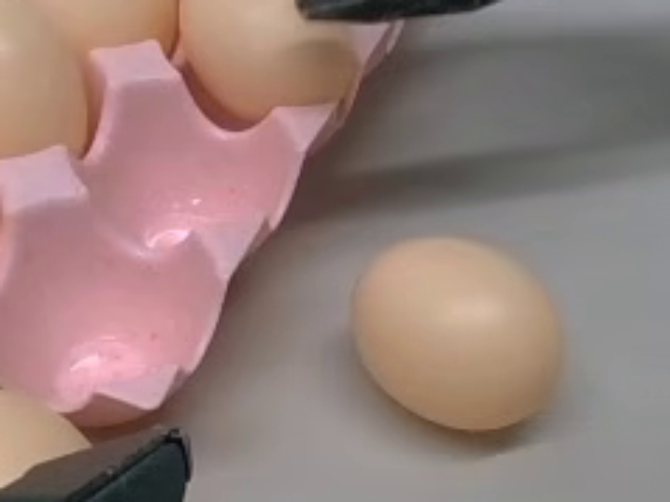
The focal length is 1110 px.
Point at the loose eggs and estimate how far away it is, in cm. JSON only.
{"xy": [458, 335], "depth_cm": 22.3}
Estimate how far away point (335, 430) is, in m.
0.239
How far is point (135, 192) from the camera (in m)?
0.254
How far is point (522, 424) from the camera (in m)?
0.248
